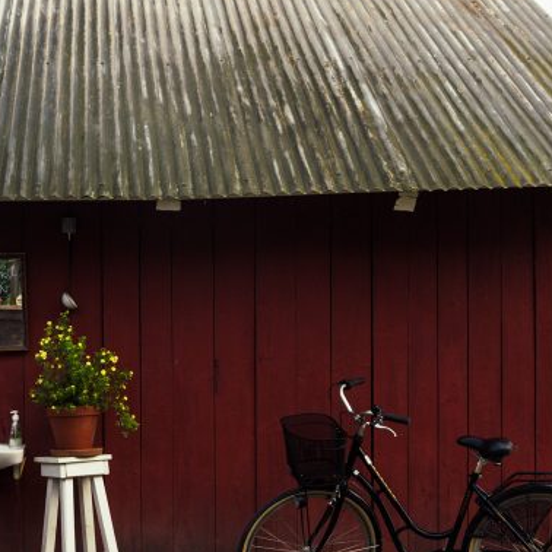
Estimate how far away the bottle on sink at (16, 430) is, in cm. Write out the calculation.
Endpoints: (13, 409), (16, 446)
Physical size ≈ 22.4 cm
Size in the image = √((16 − 13)² + (446 − 409)²) = 37 px
Focal length ≈ 1150 px
Depth = focal length × physical size / size in the image = 1150 × 22.4 / 37 = 696.2 cm
